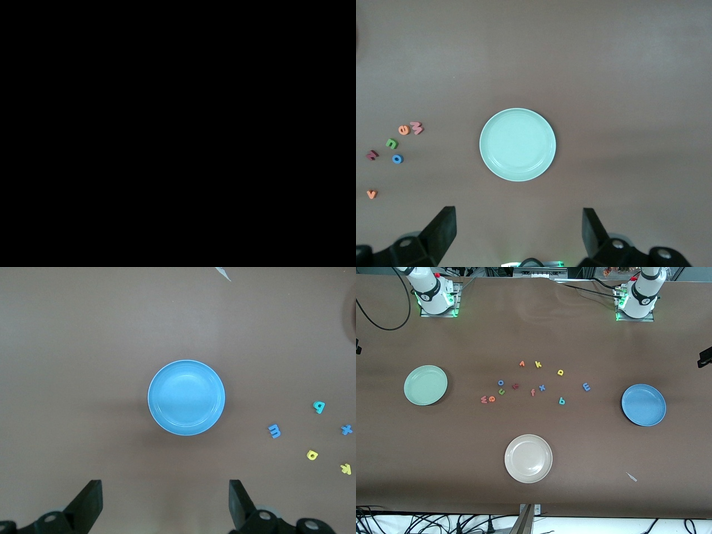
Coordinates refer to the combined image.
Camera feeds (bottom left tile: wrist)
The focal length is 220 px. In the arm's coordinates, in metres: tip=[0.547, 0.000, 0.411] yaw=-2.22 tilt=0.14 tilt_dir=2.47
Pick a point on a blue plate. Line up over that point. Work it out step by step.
Blue plate: pixel (186, 397)
Going straight down, the gripper lands at: (176, 390)
Error right in the picture ≈ 0.027 m
Error up in the picture ≈ -0.020 m
Picture right, in the arm's axes = (cos(yaw), sin(yaw)) = (cos(-2.22), sin(-2.22)) = (-0.605, -0.797)
Picture up, in the arm's axes = (-sin(yaw), cos(yaw)) = (0.797, -0.605)
Move = error right · picture right + error up · picture up = 0.027 · (-0.605, -0.797) + (-0.020) · (0.797, -0.605) = (-0.032, -0.009) m
Goal = tip + move = (0.547, 0.000) + (-0.032, -0.009) = (0.515, -0.009) m
Length of the move = √((-0.032)² + (-0.009)²) = 0.033 m
Lined up to begin with (within 0.02 m)? 0.033 ≥ 0.02, so no
